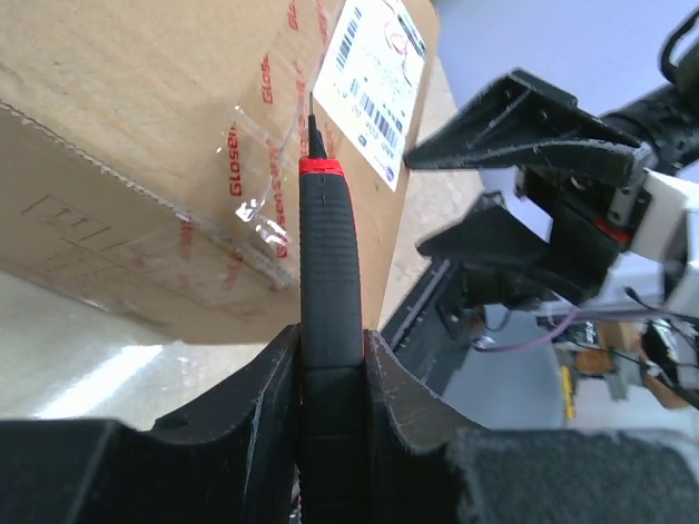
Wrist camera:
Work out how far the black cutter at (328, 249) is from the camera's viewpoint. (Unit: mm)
About 120 millimeters
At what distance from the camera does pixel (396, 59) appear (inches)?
About 10.3 inches
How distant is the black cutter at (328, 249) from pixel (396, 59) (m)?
About 0.187 meters
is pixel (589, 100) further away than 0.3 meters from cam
Yes
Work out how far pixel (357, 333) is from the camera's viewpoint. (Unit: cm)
About 11.3 centimeters
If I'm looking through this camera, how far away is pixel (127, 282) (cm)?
About 22.6 centimeters
